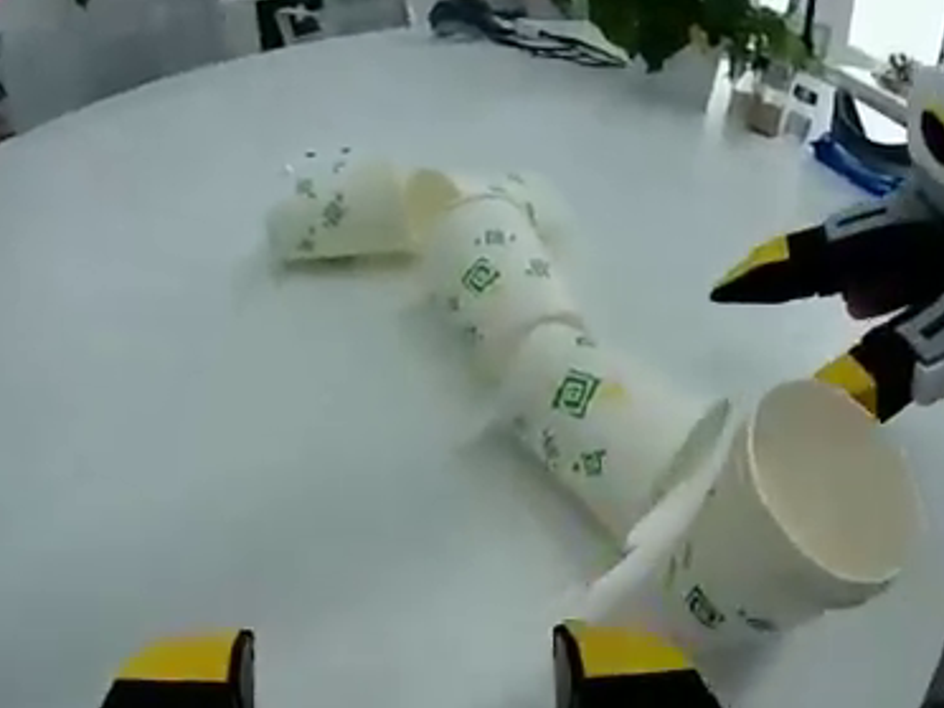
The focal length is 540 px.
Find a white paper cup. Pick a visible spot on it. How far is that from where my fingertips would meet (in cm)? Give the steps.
Where the fingertips would meet: at (386, 591), depth ≈ 12.4 cm
White paper cup: at (498, 288), depth ≈ 24.6 cm
Ahead = object depth - fingertip depth = 24.6 - 12.4 = 12.2 cm
Right of the fingertips ≈ 5.0 cm
Down from the fingertips ≈ -9.5 cm
Straight-line distance = √(ahead² + right² + down²) = √(12.2² + 5.0² + (-9.5)²) = 16.3 cm
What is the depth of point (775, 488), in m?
0.146
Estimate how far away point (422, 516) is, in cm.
22.5
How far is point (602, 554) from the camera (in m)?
0.209
